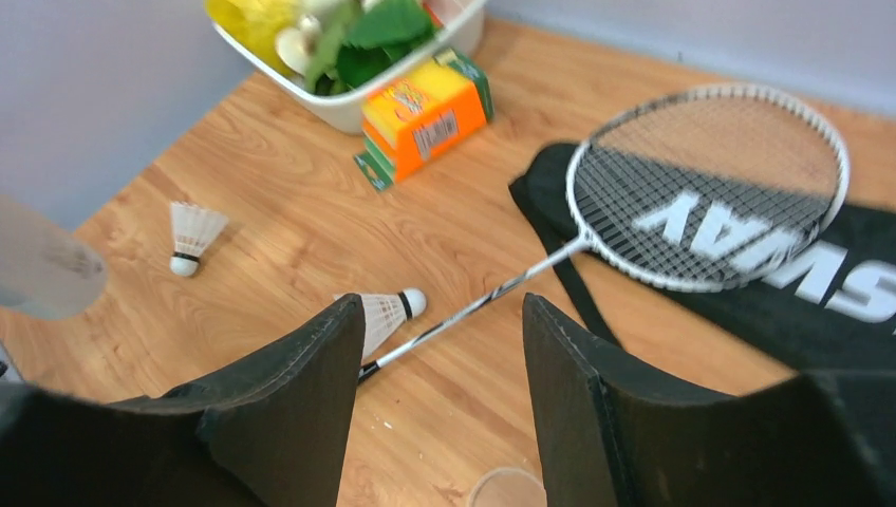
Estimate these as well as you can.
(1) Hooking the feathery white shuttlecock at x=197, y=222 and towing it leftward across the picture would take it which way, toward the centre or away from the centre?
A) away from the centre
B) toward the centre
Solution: A
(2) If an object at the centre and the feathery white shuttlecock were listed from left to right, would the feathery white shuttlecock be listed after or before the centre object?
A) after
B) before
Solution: B
